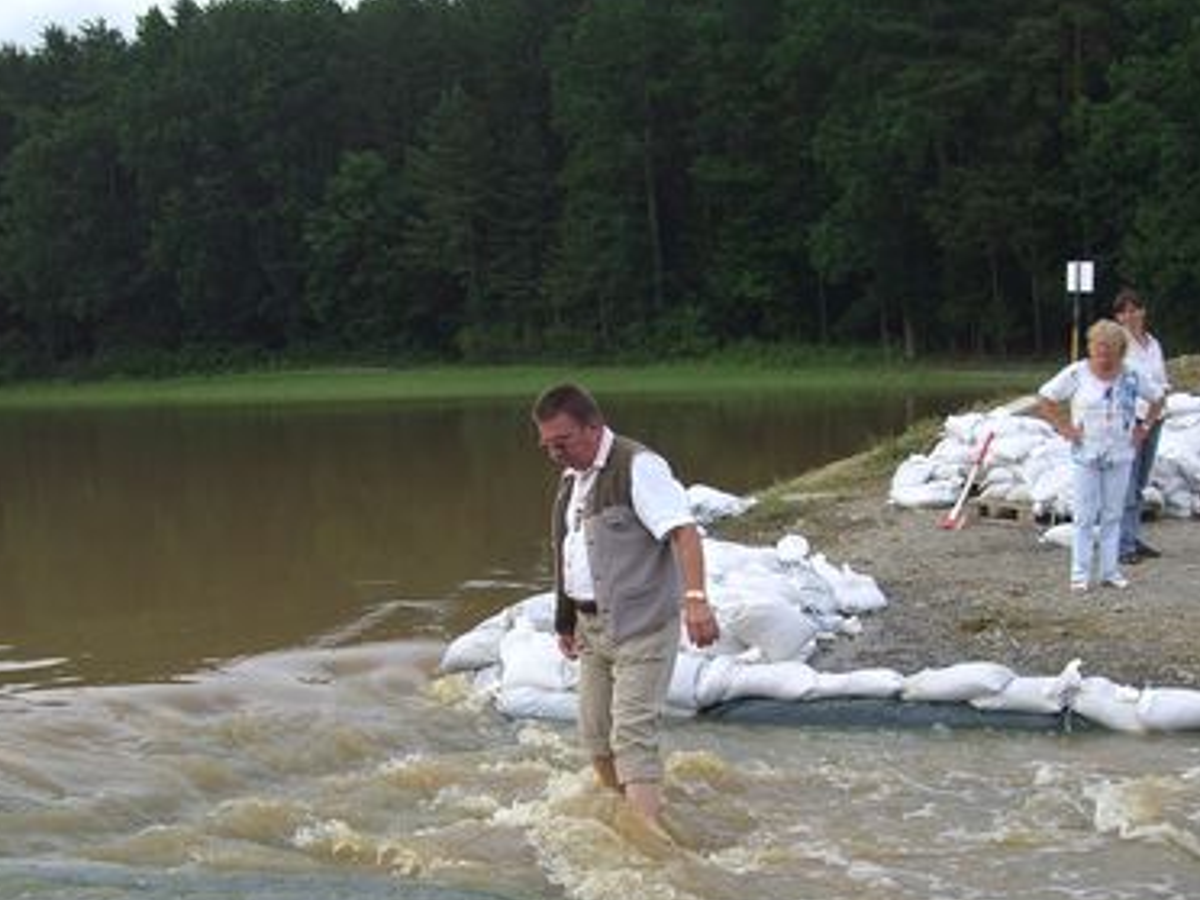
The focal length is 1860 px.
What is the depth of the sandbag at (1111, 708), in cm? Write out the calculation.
Opposite edges: (1069, 703), (1145, 729)
Actual size ≈ 36.7 cm
Size in pixels = √((1145 − 1069)² + (729 − 703)²) = 80 px
Distance = focal length × actual size ÷ size in pixels = 1860 × 36.7 ÷ 80 = 853.3 cm
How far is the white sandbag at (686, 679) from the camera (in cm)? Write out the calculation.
Opposite edges: (691, 649), (679, 717)
Actual size ≈ 34.3 cm
Size in pixels = √((691 − 679)² + (717 − 649)²) = 69 px
Distance = focal length × actual size ÷ size in pixels = 1860 × 34.3 ÷ 69 = 924.6 cm
